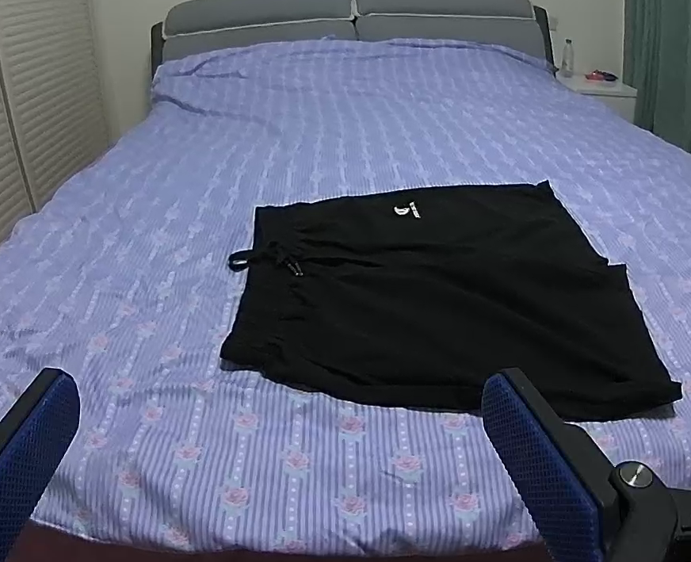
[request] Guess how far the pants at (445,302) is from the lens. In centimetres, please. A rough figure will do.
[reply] Approximately 58 centimetres.
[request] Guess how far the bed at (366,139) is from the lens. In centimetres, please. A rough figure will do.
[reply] Approximately 106 centimetres.
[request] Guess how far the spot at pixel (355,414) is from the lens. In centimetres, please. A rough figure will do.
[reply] Approximately 47 centimetres.
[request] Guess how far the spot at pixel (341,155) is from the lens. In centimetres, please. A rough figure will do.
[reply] Approximately 98 centimetres.
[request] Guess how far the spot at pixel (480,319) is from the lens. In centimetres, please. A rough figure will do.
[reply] Approximately 56 centimetres.
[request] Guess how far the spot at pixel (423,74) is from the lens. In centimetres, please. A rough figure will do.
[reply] Approximately 163 centimetres.
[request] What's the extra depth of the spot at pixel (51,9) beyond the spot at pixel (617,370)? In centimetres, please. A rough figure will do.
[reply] Approximately 117 centimetres.
